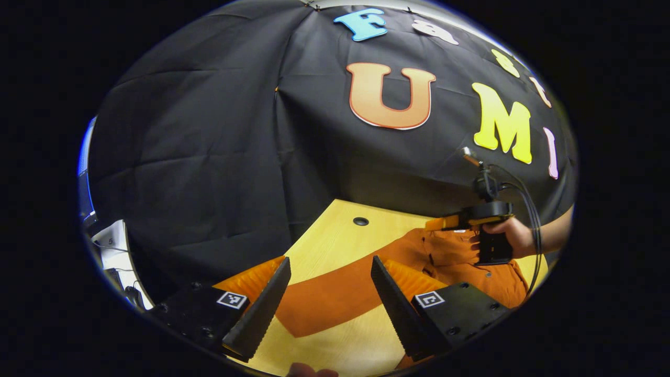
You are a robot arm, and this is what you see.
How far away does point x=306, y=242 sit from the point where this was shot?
40.3cm
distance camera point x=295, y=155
62.0cm
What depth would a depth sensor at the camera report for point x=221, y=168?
47.7cm
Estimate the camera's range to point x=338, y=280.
27.0cm
